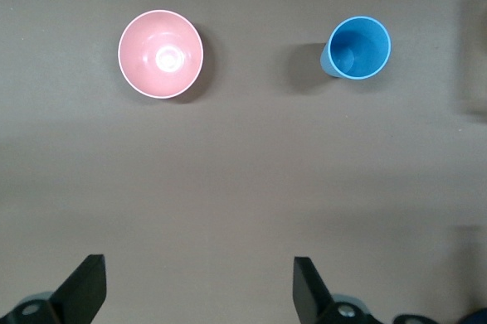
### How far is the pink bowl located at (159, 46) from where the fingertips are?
around 447mm

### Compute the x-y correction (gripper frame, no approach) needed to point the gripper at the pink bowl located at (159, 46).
left 92mm; up 183mm

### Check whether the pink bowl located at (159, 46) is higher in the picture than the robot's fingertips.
yes

